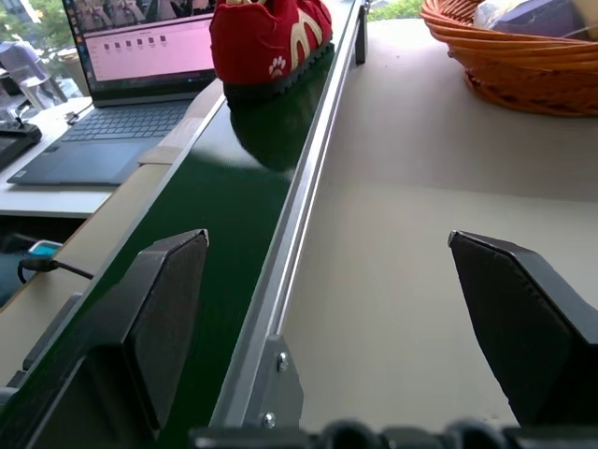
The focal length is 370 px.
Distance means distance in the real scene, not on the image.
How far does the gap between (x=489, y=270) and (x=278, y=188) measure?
5.18 inches

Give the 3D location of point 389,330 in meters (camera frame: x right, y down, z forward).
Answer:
(0.049, 0.057, 0.201)

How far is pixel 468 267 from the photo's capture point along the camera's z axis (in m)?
0.094

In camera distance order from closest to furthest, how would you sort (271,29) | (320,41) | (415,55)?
(271,29) → (320,41) → (415,55)

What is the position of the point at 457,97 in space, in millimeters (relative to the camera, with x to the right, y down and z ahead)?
(155, -125, 358)

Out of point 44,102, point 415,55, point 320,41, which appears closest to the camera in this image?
point 320,41

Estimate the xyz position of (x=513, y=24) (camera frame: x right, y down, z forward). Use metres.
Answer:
(0.173, -0.161, 0.294)

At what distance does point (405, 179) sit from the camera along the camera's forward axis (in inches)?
11.37

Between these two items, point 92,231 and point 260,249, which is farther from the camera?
point 92,231

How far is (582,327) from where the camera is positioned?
60 millimetres

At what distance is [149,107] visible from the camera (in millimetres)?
674

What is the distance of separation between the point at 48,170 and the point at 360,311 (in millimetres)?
569

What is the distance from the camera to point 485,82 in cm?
33.2

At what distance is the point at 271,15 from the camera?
0.261m

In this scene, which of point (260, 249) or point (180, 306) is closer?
point (180, 306)

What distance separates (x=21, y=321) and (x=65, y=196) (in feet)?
1.034

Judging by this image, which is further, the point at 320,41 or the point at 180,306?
the point at 320,41

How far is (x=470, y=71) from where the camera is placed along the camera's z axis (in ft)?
1.103

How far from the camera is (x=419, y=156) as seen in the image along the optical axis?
0.306 metres

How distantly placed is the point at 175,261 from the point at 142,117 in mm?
651

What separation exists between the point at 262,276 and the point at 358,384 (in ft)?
0.253

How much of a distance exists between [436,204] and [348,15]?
0.248 metres

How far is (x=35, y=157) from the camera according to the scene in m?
0.616
